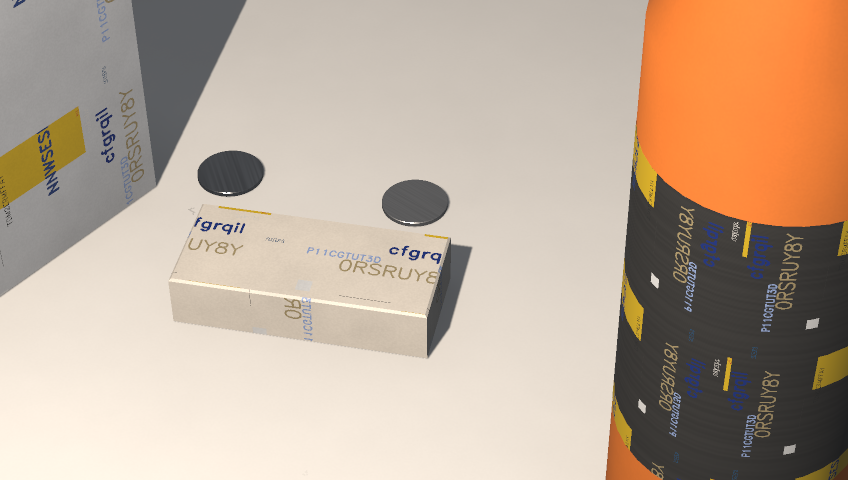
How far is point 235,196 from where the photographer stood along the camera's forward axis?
728 mm

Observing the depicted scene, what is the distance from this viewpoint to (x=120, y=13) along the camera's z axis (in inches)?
26.47

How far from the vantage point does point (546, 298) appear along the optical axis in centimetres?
68.6

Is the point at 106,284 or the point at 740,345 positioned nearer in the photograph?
the point at 740,345

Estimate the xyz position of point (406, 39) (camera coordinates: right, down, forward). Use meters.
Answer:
(-0.007, -0.083, 0.800)

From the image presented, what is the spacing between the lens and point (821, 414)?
0.544 metres

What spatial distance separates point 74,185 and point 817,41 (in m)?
0.322

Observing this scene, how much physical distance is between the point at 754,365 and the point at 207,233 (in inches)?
9.12

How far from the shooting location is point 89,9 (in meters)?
0.659

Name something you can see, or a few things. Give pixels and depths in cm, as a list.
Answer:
- coin [230, 173]: 73.5 cm

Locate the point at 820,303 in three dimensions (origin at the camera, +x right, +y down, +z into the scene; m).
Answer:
(0.105, 0.017, 0.511)

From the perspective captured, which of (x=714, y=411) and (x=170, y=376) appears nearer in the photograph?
(x=714, y=411)

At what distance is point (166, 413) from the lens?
2.123 feet

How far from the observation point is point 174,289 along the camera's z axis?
66.7 centimetres

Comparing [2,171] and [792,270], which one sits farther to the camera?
[2,171]

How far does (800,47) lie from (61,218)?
12.80 inches

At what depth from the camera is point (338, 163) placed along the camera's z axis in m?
0.742

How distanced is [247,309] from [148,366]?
39 millimetres
